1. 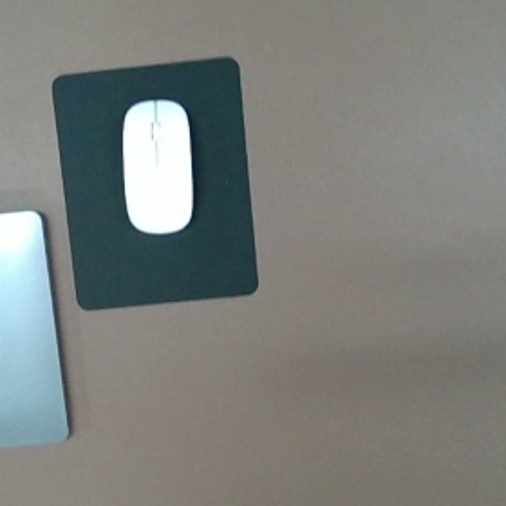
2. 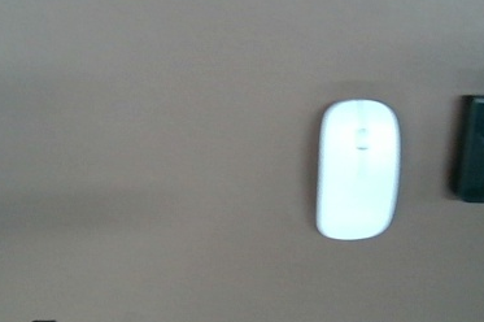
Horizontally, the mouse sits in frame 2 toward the right.
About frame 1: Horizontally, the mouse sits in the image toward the left.
